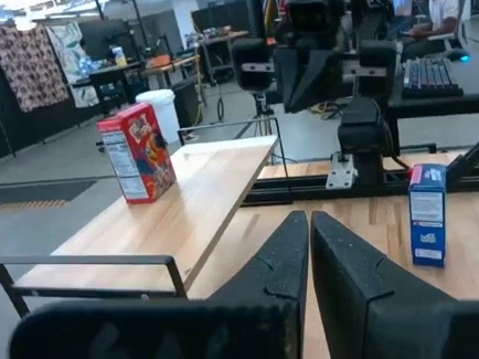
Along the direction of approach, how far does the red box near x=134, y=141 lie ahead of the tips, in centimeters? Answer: 34.8 centimeters
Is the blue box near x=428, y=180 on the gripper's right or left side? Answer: right
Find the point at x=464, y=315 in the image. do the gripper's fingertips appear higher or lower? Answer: higher
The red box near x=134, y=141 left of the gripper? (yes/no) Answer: yes
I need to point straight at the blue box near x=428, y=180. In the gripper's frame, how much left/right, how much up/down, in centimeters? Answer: right 18.2 centimeters, down 11.9 centimeters
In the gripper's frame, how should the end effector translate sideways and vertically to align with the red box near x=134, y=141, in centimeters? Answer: left 19.6 centimeters, down 7.7 centimeters
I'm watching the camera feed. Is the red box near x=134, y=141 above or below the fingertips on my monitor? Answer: above
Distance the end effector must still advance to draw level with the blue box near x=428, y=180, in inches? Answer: 12.7 inches
